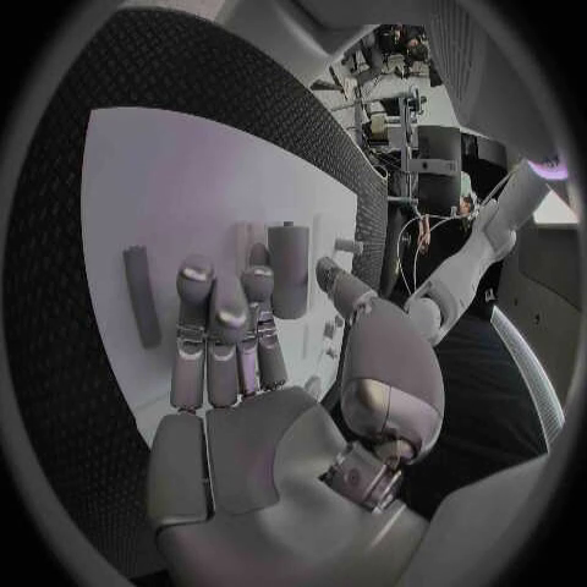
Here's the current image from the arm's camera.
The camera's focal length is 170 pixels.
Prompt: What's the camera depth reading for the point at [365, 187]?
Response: 34.1 cm

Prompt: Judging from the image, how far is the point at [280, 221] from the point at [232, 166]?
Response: 6.7 cm

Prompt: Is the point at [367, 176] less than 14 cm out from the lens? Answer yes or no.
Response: no

